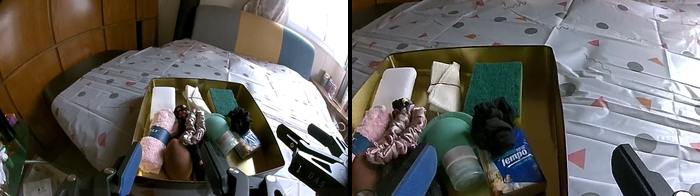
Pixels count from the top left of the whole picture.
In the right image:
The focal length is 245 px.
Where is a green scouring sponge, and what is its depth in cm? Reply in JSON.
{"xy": [493, 83], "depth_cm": 31.5}
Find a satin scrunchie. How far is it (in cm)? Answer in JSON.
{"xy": [398, 133], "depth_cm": 23.3}
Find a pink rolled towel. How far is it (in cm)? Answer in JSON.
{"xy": [366, 130], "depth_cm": 24.3}
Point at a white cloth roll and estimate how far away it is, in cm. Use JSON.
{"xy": [444, 84], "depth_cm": 32.4}
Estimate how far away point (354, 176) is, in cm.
18.5
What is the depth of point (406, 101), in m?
0.275
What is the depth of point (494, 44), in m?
0.465
